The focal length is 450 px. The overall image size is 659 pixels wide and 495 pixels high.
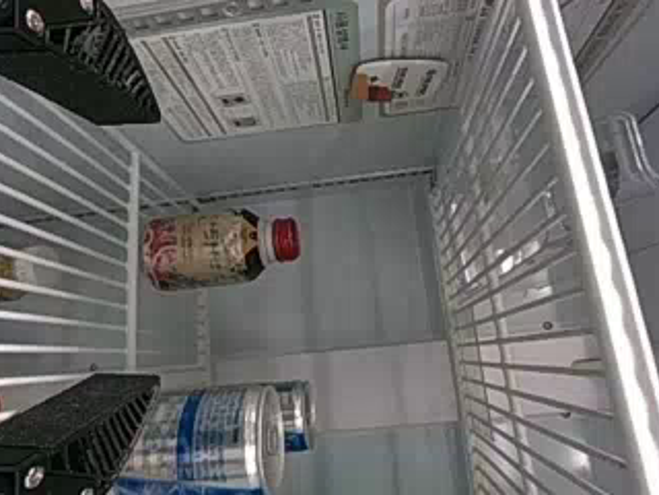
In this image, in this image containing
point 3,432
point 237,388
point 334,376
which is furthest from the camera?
point 334,376

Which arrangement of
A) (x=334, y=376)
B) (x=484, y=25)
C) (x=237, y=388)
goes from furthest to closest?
(x=334, y=376), (x=484, y=25), (x=237, y=388)

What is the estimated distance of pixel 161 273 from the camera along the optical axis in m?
0.37

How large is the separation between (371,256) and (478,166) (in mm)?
228

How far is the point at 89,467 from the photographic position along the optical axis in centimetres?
12.7

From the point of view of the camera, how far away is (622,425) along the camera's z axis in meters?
0.15

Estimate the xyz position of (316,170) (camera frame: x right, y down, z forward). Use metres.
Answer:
(-0.015, -0.084, 0.486)

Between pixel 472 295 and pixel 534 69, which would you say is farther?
pixel 472 295

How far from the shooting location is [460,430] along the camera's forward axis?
0.48m

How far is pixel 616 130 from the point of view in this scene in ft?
0.63

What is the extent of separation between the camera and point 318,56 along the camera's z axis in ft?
1.02

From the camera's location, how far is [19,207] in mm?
497

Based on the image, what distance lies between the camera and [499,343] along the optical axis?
312mm

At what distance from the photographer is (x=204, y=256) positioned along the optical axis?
36.5cm

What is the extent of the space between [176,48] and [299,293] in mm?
312

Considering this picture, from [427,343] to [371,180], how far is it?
194 mm

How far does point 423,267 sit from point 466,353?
117 millimetres

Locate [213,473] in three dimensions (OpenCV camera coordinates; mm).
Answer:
(-52, 100, 198)

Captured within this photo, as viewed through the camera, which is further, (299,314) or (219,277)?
(299,314)

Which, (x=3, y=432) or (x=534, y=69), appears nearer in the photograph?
(x=3, y=432)

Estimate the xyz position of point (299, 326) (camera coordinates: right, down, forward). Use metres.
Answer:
(-0.035, 0.093, 0.523)

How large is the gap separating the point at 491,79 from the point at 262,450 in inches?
9.75

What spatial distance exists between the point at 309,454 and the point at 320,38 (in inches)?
16.34
